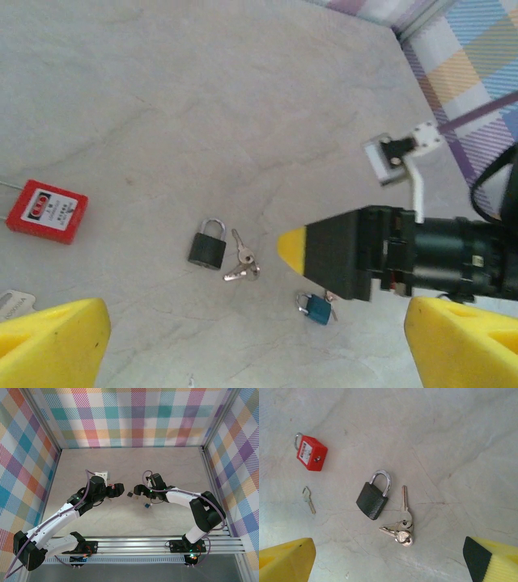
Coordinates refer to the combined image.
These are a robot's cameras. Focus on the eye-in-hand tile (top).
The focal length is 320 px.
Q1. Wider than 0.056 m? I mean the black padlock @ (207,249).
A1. No.

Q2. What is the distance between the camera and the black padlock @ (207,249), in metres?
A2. 0.301 m.

